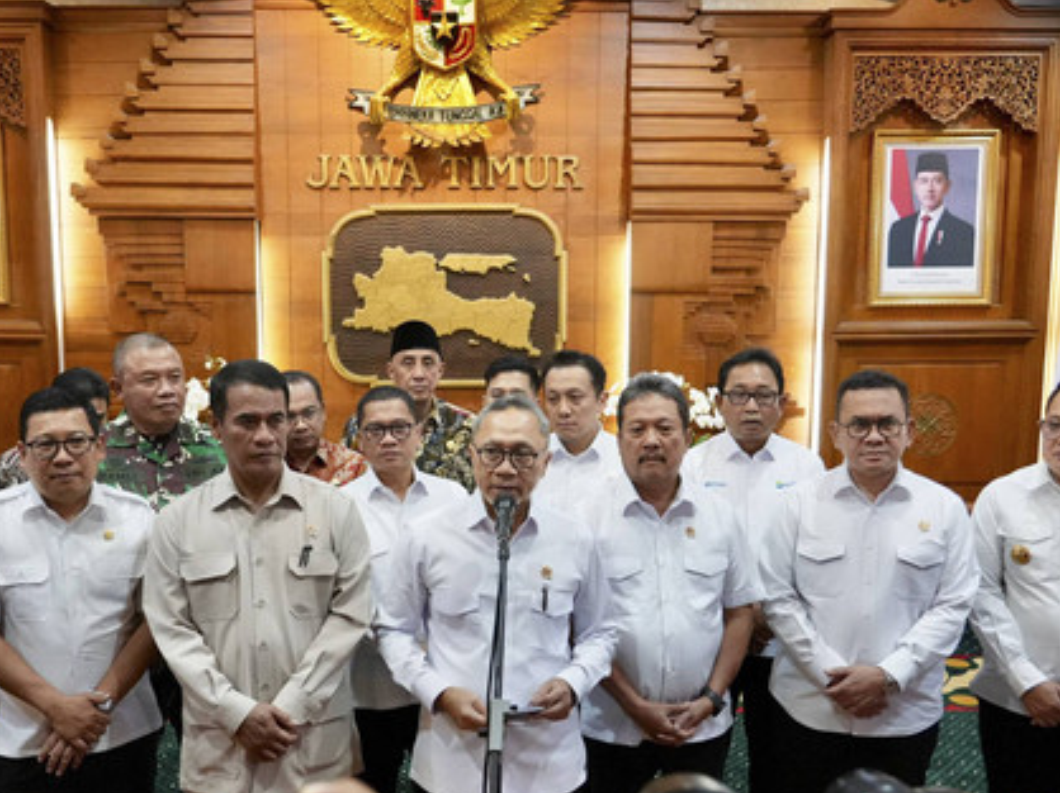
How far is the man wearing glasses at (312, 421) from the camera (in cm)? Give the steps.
Edges: (284, 373), (347, 484)
True size parallel to the image plane ~ 43.3 cm
Size in pixels = sqrt((347 - 284)**2 + (484 - 373)**2) = 128 px
Focal length ~ 990 px
Depth = focal length * true size / size in pixels = 990 * 43.3 / 128 = 334.9 cm
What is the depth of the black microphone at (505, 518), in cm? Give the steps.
Edges: (505, 493), (505, 537)
True size parallel to the image plane ~ 8.7 cm
Size in pixels = 537 - 493 = 44 px
Depth = focal length * true size / size in pixels = 990 * 8.7 / 44 = 195.8 cm
